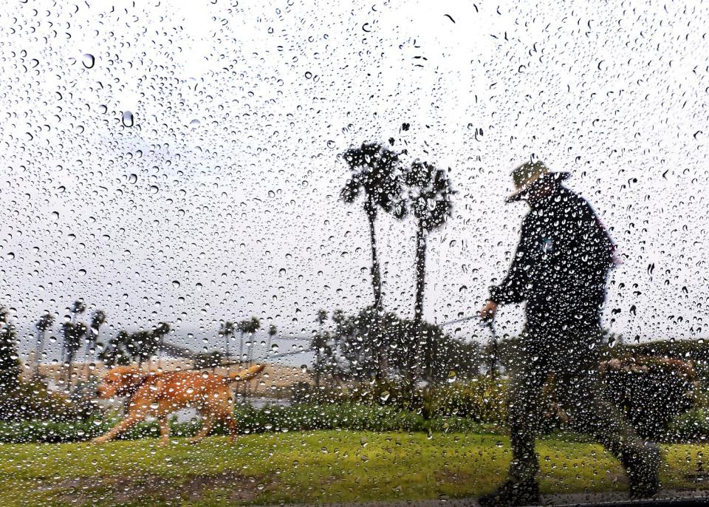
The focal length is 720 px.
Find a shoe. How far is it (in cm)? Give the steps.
Position in the image: (645, 473)
Edges: (639, 498), (650, 443)
Size in the image = √((650 - 639)² + (498 - 443)²) = 56 px
Actual size ≈ 28.0 cm
Distance from the camera = focal length · actual size / size in the image = 720 · 28.0 / 56 = 360.0 cm
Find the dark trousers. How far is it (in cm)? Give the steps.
Position in the image: (568, 391)
Edges: (528, 324), (630, 472)
Size in the image = √((630 - 528)² + (472 - 324)²) = 180 px
Actual size ≈ 88.5 cm
Distance from the camera = focal length · actual size / size in the image = 720 · 88.5 / 180 = 354.0 cm
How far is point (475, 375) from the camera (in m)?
3.416
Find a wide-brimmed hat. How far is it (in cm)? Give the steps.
Position in the image: (532, 178)
Edges: (505, 199), (569, 172)
Size in the image = √((569 - 505)² + (199 - 172)²) = 69 px
Actual size ≈ 34.2 cm
Distance from the camera = focal length · actual size / size in the image = 720 · 34.2 / 69 = 356.9 cm
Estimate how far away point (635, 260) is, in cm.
357.6
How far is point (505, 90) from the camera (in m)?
3.509
